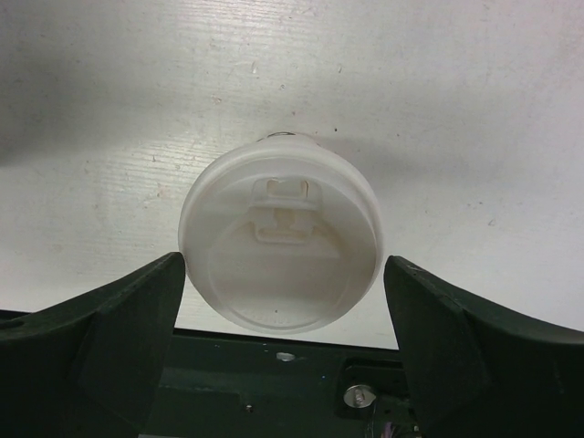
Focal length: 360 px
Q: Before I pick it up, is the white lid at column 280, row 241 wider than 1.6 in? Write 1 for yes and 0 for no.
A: 1
